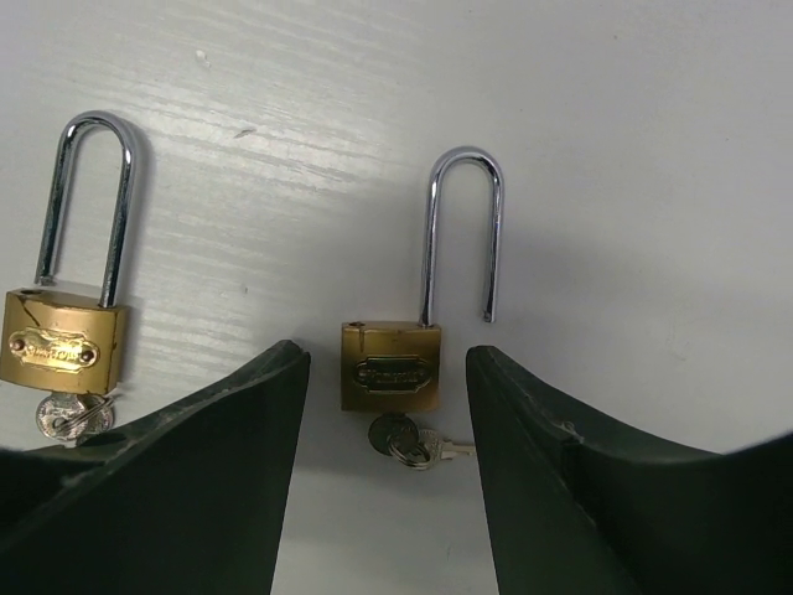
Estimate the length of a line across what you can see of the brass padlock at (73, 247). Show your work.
Real size ~ 8.0 cm
Edge pixels: (57, 392), (88, 112)
Apparent size = sqrt((88 - 57)**2 + (392 - 112)**2) = 282 px
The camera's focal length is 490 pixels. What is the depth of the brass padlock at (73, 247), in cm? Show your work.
Depth = focal length * real size / apparent size = 490 * 8.0 / 282 = 13.9 cm
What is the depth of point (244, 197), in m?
0.147
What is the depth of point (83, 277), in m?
0.146
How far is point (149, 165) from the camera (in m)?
0.143
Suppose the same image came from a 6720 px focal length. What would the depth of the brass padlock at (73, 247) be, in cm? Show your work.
Depth = focal length * real size / apparent size = 6720 * 8.0 / 282 = 190.6 cm
